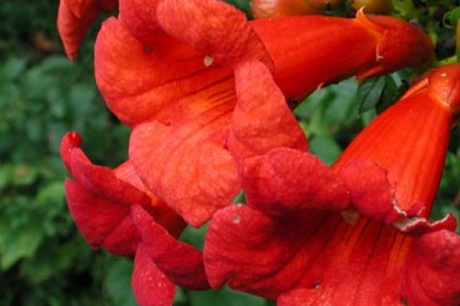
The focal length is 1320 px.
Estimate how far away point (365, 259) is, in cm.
25.2
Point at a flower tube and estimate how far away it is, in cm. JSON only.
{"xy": [203, 71], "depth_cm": 27.2}
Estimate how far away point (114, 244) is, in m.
0.26
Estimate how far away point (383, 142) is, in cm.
24.9
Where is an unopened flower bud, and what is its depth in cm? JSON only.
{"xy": [279, 3], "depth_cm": 28.1}
